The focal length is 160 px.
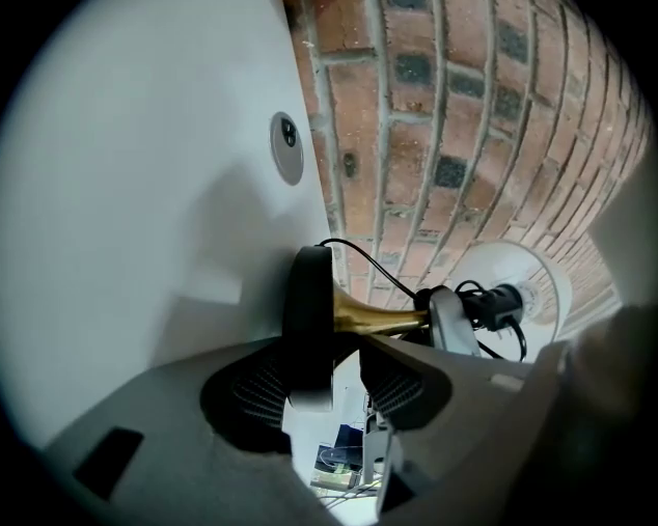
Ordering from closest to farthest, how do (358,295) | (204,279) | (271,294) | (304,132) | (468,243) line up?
(204,279), (271,294), (304,132), (468,243), (358,295)

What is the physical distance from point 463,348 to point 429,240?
205 millimetres

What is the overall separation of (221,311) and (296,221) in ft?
0.326

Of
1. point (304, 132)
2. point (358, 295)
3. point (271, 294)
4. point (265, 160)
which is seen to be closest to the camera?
point (265, 160)

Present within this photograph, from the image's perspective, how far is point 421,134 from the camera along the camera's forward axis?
0.128m

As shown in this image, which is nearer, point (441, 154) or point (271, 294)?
point (271, 294)

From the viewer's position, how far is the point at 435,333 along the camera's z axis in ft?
0.337

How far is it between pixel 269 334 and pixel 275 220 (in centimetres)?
8.3

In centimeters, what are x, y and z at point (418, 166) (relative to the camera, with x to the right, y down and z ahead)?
(10.9, -11.8, 15.8)

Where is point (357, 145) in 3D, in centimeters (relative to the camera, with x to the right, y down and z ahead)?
(3.3, -13.6, 15.5)

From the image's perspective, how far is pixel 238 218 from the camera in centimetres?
7.3

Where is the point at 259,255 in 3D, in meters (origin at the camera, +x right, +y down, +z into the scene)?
(-0.043, -0.004, 0.094)

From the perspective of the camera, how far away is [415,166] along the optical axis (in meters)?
0.159

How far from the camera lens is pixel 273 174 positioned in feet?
0.319

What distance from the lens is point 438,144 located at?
0.131 meters

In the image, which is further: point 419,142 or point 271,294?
point 419,142

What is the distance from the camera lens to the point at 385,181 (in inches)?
7.21

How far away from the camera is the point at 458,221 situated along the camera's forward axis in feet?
0.665

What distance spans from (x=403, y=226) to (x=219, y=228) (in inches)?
9.69

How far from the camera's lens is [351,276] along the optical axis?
0.380 m

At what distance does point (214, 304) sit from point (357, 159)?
0.200 m

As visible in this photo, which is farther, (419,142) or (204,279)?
(419,142)

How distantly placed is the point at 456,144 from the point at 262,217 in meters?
0.218
